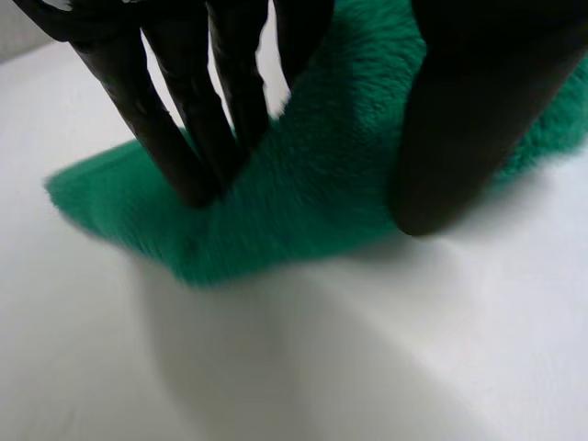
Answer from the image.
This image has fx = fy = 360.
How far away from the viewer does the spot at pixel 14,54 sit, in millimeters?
~487 mm.
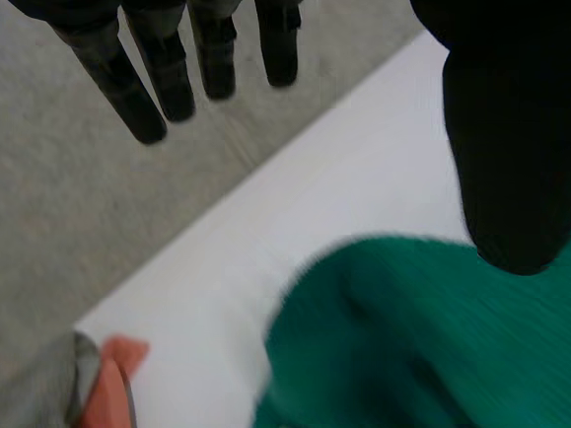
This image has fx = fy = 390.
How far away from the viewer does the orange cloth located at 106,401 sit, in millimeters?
~338 mm.
